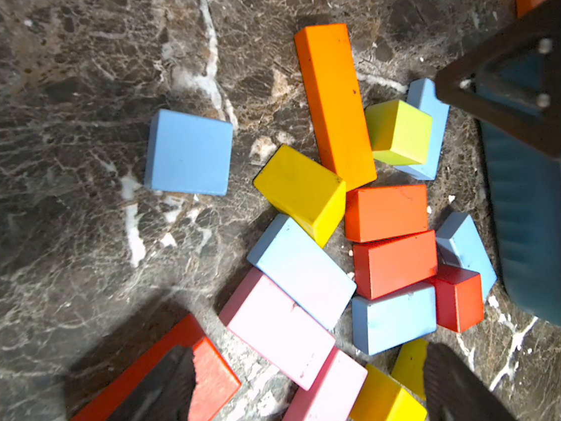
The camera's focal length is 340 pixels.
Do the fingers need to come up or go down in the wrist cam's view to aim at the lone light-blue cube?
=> up
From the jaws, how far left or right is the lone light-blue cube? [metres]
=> left: 0.046 m
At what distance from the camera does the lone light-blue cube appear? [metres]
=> 0.134 m
